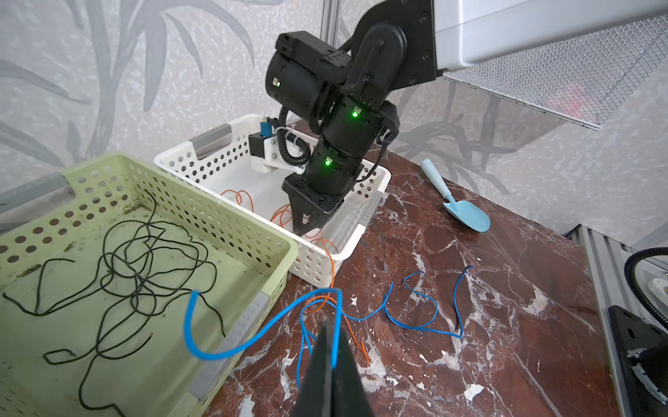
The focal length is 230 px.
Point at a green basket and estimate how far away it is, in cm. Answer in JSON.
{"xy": [161, 383], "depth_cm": 22.1}
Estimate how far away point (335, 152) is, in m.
0.253
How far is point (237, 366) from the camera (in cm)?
24.2
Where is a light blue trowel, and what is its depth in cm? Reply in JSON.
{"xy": [467, 213], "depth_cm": 47.4}
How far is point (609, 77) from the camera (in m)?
0.375
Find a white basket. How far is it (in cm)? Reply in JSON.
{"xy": [219, 172], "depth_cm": 42.6}
